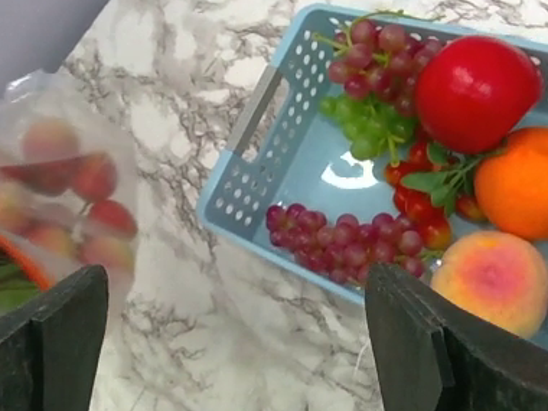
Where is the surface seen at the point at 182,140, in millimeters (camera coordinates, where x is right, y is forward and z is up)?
(-97, 597, 68)

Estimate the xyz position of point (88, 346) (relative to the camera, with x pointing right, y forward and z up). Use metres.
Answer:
(-0.043, 0.129, -0.032)

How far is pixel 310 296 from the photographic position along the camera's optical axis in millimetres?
483

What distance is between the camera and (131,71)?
0.66 metres

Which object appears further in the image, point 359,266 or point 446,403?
point 359,266

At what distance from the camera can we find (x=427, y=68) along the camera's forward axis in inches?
15.32

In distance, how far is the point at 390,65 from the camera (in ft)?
1.37

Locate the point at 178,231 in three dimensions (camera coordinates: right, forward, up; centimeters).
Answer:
(-9.5, 56.2, -2.6)

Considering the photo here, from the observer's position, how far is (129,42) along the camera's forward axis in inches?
26.85

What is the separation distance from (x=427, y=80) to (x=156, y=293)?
322 mm

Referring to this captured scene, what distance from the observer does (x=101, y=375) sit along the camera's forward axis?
21.46 inches

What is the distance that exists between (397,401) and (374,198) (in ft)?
1.22

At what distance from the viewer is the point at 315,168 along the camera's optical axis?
0.52 m

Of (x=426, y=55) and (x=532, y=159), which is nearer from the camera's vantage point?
(x=532, y=159)

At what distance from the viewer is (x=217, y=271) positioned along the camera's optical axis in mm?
528

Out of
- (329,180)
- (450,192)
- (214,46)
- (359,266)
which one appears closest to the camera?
(450,192)

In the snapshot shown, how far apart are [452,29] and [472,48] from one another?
0.05m

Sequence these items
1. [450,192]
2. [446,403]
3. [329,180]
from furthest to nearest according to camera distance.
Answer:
1. [329,180]
2. [450,192]
3. [446,403]

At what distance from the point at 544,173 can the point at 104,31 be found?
1.822 feet

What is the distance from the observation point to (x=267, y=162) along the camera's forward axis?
1.648 feet

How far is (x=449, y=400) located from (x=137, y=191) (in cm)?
54.2

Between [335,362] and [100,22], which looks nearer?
[335,362]

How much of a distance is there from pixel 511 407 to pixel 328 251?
1.242ft
